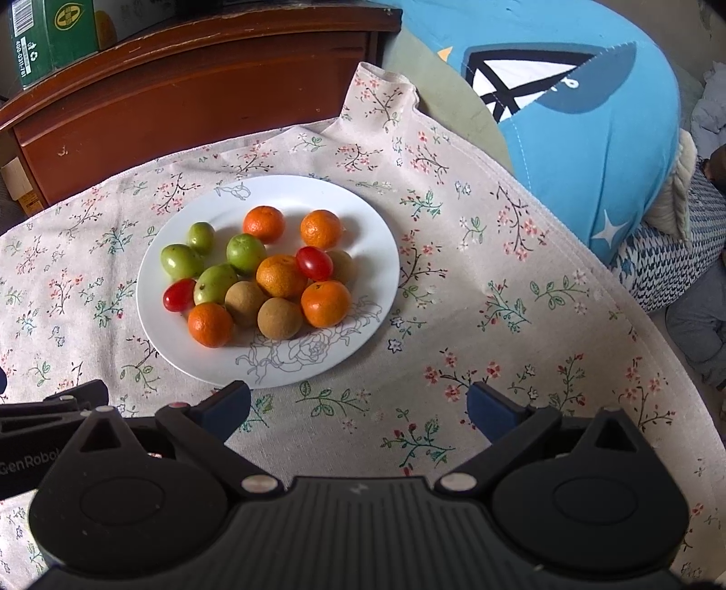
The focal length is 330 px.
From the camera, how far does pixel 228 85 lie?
0.290 m

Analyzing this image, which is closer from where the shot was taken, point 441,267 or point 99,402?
point 99,402

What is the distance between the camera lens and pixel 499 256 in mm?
237

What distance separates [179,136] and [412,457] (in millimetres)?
395

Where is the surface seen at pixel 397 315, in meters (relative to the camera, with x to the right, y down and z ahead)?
(0.027, 0.007, 0.235)

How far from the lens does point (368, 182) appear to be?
325 mm

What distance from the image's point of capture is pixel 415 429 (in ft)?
0.637

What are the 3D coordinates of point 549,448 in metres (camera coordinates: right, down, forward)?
(0.051, 0.038, 0.074)

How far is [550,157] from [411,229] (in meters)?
0.146

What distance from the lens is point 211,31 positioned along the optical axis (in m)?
0.221

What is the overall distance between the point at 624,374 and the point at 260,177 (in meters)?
0.345

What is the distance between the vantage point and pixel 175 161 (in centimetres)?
32.9

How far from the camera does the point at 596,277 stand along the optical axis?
0.172m

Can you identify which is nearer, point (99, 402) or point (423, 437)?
point (99, 402)

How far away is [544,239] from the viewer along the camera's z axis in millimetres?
193

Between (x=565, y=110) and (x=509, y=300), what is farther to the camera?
(x=509, y=300)

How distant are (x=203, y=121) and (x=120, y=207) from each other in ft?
0.440
